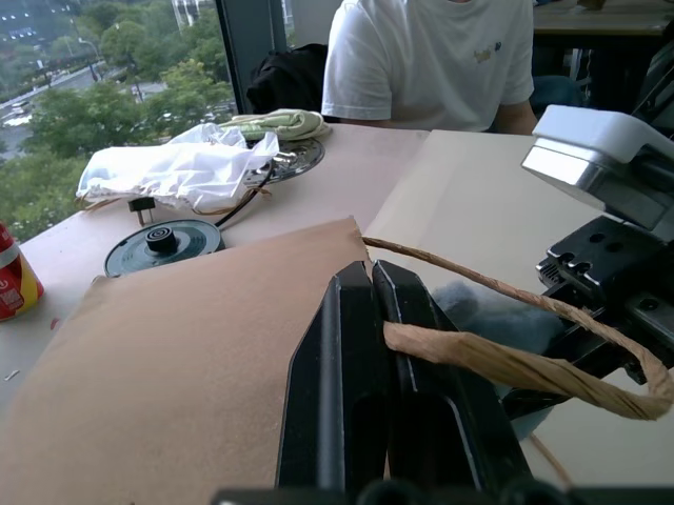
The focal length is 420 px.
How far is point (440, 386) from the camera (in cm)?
5.9
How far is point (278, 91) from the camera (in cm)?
84.9
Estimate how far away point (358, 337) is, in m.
0.065
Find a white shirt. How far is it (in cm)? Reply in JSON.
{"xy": [417, 63], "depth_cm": 77.7}
